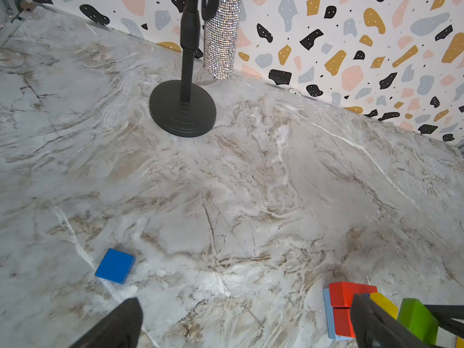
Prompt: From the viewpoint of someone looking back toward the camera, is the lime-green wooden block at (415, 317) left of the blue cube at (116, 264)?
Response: yes

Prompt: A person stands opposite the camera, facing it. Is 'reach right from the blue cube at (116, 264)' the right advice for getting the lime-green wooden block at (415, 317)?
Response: no

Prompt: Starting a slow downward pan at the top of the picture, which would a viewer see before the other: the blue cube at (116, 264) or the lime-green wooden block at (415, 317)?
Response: the blue cube

